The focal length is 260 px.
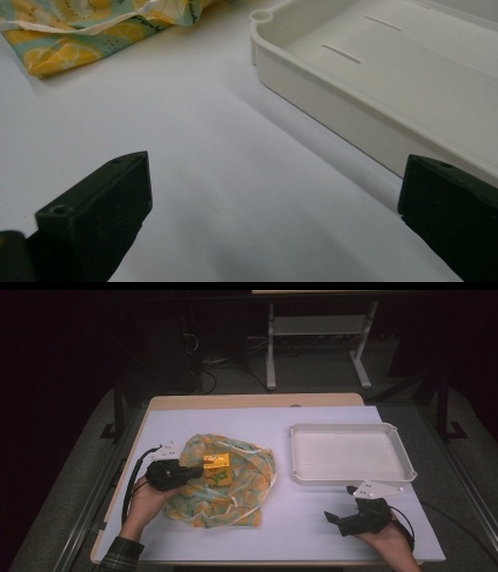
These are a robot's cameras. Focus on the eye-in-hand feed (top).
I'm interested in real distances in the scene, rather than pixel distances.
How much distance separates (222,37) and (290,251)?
0.181 metres

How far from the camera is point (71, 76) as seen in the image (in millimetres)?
197

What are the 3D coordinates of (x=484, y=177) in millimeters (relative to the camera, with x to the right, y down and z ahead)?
(94, 15, 102)

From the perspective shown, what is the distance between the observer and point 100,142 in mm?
160

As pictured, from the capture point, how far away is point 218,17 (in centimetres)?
24.1

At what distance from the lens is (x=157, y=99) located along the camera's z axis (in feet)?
0.593

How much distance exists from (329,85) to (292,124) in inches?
1.48

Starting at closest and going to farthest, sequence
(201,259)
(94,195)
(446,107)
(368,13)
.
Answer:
(94,195) → (201,259) → (446,107) → (368,13)

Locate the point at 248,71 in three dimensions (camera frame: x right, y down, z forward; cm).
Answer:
(0.0, -5.3, 19.4)

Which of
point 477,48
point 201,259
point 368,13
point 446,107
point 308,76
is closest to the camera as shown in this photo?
point 201,259

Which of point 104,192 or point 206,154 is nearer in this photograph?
point 104,192

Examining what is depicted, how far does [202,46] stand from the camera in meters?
0.215

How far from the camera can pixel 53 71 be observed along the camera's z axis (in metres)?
0.190

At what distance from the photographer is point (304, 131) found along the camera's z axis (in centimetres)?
16.0

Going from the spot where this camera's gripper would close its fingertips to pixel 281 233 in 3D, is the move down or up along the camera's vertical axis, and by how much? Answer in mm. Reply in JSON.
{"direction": "down", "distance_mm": 39}

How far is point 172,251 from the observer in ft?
0.399

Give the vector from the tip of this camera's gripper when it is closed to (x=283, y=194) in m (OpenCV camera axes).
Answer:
(0.010, 0.022, 0.024)

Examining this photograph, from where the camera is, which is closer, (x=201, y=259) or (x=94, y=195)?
(x=94, y=195)

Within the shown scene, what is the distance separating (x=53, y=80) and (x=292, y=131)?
0.187 meters

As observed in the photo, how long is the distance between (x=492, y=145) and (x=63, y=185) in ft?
0.822

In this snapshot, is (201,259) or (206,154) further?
(206,154)

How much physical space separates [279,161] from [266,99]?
0.165 ft

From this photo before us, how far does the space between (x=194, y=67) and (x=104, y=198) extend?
0.499 feet

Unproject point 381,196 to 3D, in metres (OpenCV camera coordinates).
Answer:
(0.070, 0.029, 0.133)

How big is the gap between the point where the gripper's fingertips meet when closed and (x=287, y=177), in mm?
35

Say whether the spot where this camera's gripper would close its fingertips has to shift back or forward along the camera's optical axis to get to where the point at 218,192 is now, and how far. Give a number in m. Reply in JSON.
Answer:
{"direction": "forward", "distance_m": 0.026}

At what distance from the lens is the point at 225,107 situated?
17.4 centimetres
